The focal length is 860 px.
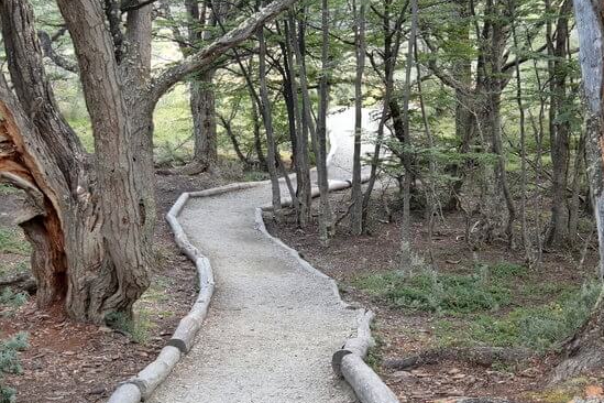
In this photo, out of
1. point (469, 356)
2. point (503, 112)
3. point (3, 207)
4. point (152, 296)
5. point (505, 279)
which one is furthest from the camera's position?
point (503, 112)

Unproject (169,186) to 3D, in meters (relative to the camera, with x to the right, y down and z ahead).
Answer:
(-3.41, -0.39, 21.94)

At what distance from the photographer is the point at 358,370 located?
22.8 feet

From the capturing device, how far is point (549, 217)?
1724 cm

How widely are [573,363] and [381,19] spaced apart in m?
11.7

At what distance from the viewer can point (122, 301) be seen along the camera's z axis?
28.5 ft

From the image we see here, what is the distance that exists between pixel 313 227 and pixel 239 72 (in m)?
4.78

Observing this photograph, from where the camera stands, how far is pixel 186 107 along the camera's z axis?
3222 cm

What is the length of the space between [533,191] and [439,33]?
186 inches

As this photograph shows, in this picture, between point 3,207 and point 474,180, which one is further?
point 474,180

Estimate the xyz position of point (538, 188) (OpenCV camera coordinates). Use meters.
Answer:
(4.48, -0.25, 16.41)

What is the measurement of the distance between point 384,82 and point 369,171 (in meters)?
9.46

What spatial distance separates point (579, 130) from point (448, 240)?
3.45 m

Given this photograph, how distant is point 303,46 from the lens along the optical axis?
1655 centimetres

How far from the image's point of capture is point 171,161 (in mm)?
25054

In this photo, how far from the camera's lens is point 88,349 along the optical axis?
8044 millimetres

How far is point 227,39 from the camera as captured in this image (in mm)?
10462

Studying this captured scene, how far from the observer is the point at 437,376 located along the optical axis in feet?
23.6

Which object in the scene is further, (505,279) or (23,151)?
(505,279)

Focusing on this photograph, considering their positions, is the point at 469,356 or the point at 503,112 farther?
the point at 503,112

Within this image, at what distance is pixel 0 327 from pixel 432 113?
39.7 ft

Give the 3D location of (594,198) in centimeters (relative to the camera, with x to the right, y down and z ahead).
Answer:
(299, -3, 888)

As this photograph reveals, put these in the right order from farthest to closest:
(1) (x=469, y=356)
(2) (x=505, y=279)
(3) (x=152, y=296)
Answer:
1. (2) (x=505, y=279)
2. (3) (x=152, y=296)
3. (1) (x=469, y=356)
